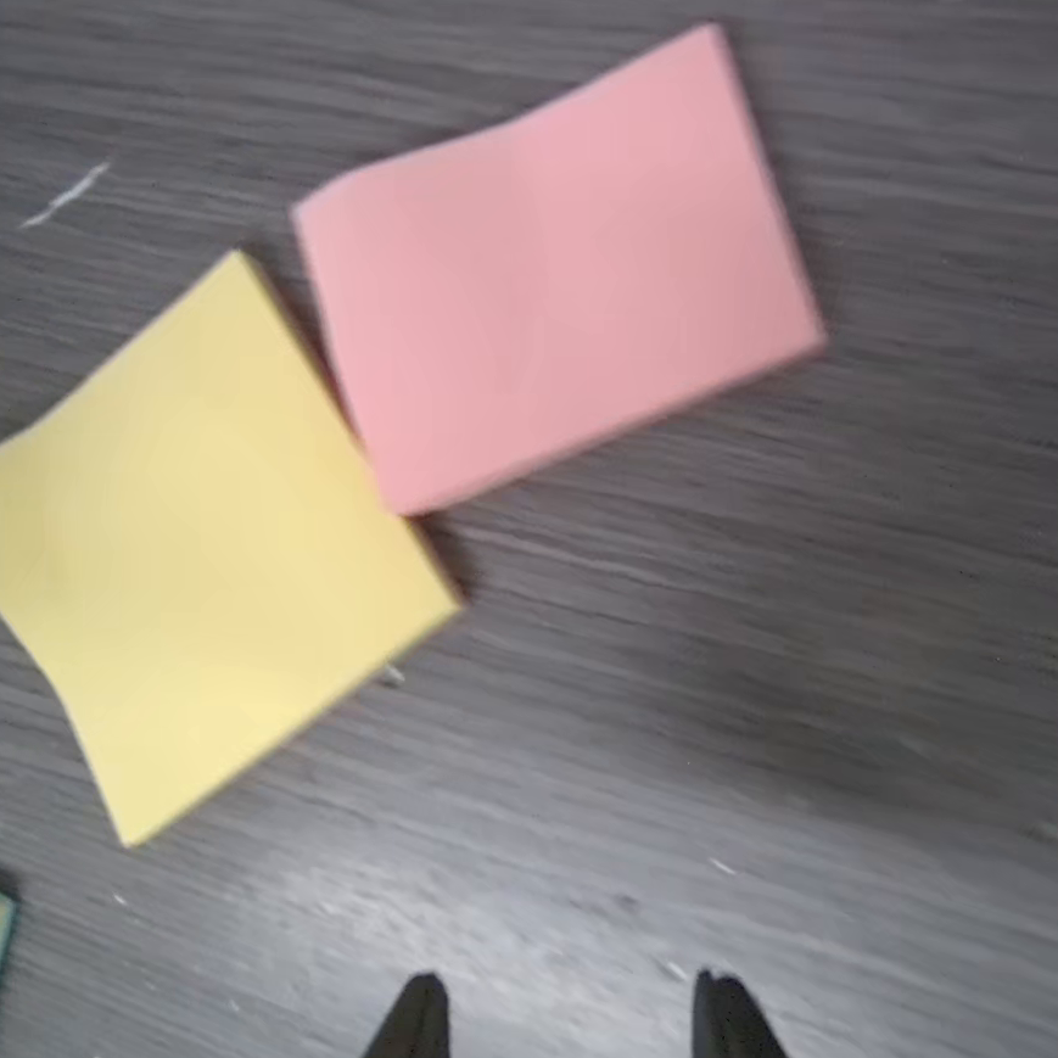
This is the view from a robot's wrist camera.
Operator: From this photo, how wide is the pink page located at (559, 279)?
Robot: 5 cm
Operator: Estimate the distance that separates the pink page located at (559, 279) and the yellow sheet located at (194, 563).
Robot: 8 cm
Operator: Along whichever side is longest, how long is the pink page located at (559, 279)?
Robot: 7 cm
